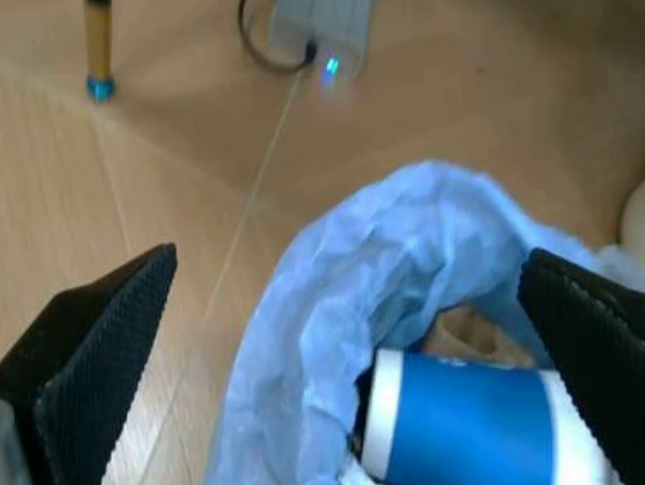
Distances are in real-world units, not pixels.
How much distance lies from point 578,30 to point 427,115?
40.6 centimetres

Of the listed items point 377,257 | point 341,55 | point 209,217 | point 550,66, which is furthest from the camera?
point 550,66

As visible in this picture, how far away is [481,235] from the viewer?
0.268m

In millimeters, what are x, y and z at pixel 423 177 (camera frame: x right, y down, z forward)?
(61, -29, 267)

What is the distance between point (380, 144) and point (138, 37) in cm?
34.2

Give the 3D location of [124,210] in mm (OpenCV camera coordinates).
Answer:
(-224, -27, 494)

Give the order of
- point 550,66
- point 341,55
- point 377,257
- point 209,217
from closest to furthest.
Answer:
point 377,257, point 209,217, point 341,55, point 550,66

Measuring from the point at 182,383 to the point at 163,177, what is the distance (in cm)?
18.7

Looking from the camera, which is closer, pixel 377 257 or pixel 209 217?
pixel 377 257

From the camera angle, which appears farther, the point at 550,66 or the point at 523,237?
the point at 550,66

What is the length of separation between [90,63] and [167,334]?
0.843 ft

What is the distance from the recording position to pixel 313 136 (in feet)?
1.952

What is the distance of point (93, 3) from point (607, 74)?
0.836m

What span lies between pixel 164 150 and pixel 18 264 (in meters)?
0.182

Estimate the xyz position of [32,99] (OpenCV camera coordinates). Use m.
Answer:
(-0.341, -0.127, 0.513)

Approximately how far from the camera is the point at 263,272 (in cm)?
51.2

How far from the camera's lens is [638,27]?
90.1 cm

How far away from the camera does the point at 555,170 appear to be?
677mm

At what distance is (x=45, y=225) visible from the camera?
0.465 m

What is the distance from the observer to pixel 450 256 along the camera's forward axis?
0.264 metres

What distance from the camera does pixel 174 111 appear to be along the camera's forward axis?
1.825 feet

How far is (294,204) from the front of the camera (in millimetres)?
552

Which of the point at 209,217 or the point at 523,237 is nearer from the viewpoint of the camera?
the point at 523,237
